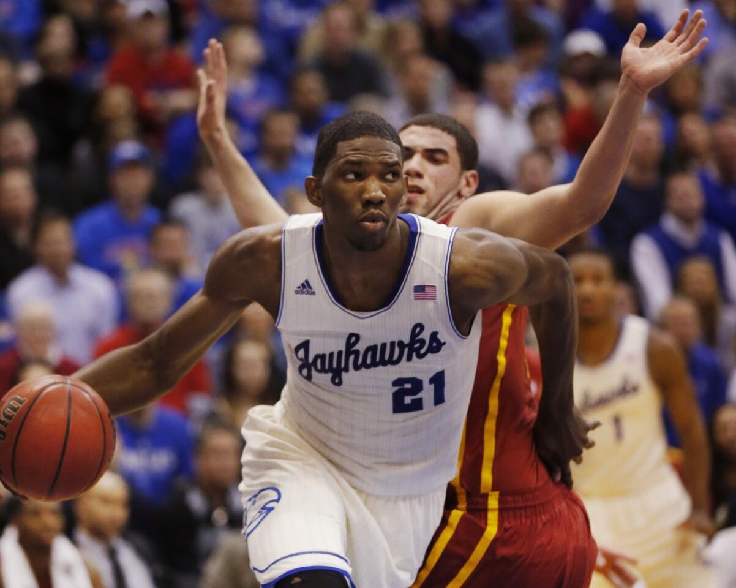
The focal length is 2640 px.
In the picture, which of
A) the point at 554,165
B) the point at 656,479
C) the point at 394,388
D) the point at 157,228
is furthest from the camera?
the point at 554,165

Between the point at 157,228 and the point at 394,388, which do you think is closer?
the point at 394,388

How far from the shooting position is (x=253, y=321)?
1728 cm

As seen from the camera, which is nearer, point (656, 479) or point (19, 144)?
point (656, 479)

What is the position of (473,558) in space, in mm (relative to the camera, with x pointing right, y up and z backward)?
(362, -906, -9039)

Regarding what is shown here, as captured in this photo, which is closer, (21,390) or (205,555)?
(21,390)

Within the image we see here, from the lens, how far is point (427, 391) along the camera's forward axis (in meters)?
8.43

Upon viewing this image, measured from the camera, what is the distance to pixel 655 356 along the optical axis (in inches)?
547

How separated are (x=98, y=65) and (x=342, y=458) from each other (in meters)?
13.6

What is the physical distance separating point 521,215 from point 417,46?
13876 mm

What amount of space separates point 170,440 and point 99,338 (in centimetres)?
155

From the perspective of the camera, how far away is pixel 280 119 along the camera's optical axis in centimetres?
1933

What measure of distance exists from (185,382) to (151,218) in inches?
80.4

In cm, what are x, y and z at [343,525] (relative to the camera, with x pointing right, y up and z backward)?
(-8, -73, -827)

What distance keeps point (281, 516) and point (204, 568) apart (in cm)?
626

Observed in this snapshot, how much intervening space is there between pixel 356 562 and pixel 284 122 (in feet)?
36.8

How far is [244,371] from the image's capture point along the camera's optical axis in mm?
16156

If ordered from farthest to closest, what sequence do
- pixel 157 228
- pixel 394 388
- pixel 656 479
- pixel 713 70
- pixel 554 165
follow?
pixel 713 70
pixel 554 165
pixel 157 228
pixel 656 479
pixel 394 388

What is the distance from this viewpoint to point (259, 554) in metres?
8.12

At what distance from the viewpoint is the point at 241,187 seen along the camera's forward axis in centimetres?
1057

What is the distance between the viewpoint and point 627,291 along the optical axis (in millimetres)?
18062

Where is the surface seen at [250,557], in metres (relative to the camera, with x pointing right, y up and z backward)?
(-0.37, -0.82, -8.27)

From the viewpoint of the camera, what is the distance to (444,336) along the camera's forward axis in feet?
27.3
